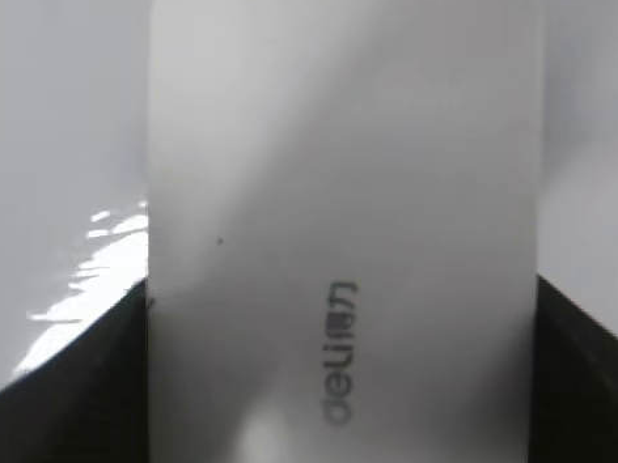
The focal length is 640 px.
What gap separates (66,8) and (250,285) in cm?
14.7

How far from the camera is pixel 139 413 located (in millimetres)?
101

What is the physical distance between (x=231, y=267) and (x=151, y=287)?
0.01m

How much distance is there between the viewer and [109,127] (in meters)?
0.21

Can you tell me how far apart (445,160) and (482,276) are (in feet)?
0.06

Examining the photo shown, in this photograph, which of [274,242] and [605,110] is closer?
[274,242]

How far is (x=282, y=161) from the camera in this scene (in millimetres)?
95

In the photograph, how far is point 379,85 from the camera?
9.2 cm

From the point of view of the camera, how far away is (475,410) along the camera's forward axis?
0.10m

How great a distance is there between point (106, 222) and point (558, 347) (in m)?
0.16

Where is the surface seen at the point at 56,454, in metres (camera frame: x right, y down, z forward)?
(-0.026, 0.023, 0.072)

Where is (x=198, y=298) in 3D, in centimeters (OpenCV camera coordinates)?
(-1.6, 1.0, 9.8)

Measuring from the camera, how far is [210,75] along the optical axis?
94mm

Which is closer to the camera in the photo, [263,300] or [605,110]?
[263,300]

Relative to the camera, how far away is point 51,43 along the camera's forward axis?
20.4 centimetres

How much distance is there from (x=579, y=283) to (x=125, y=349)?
0.593 feet

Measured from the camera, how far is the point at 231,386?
9.9 centimetres

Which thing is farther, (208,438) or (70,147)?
(70,147)

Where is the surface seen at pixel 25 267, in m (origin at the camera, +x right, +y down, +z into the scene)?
(-0.092, 0.011, 0.217)

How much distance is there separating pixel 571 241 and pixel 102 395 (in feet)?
0.60

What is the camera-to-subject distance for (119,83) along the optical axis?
207 millimetres
